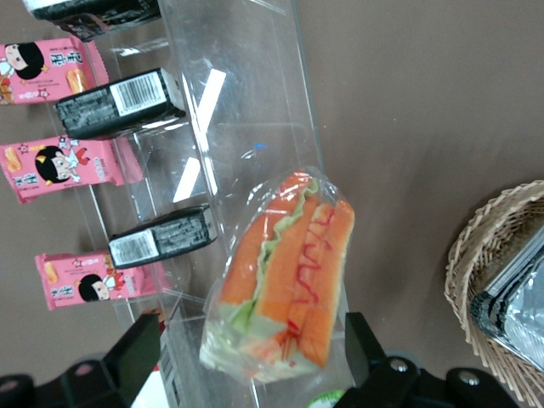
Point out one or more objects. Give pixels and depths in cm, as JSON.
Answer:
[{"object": "sandwich", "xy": [289, 280], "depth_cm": 12.5}]

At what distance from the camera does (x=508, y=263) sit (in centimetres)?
31.4

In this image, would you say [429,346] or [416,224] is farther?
[429,346]

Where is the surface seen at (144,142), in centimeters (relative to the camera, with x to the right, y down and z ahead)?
(-13.5, -6.4, 33.4)

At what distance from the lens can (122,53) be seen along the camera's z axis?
333 millimetres

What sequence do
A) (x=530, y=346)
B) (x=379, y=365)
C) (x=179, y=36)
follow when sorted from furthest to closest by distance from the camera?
(x=530, y=346) → (x=179, y=36) → (x=379, y=365)

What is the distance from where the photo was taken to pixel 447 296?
365mm

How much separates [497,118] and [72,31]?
398 mm

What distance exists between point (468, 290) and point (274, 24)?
363mm

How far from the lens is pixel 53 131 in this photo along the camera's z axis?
1.162ft

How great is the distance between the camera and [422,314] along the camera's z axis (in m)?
0.395

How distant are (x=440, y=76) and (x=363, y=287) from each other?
0.248m

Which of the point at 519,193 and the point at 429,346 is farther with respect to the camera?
the point at 429,346

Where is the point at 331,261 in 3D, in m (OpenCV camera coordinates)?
(0.025, 0.026, 0.148)

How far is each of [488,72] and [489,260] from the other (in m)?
0.206

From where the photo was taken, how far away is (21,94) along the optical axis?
0.919ft

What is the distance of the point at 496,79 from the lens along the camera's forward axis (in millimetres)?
339

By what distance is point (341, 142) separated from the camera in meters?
0.354
